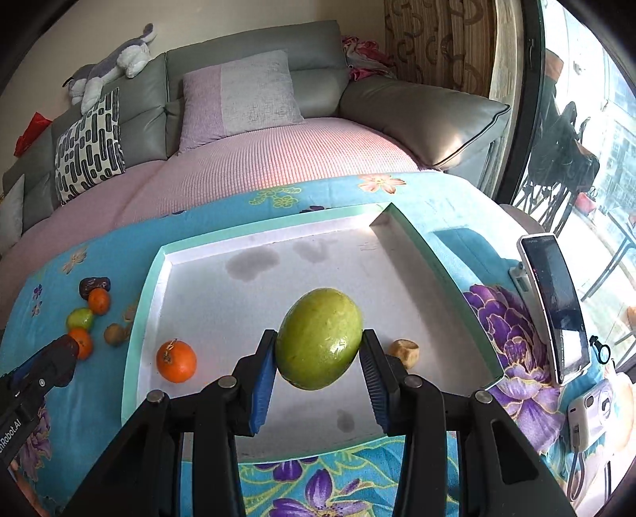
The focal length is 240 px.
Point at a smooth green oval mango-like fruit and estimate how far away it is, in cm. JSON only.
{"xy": [319, 338], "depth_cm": 9.9}
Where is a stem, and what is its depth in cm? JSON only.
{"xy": [167, 356], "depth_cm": 15.8}
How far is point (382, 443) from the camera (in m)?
0.139
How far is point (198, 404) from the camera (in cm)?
6.4
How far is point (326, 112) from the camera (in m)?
0.791
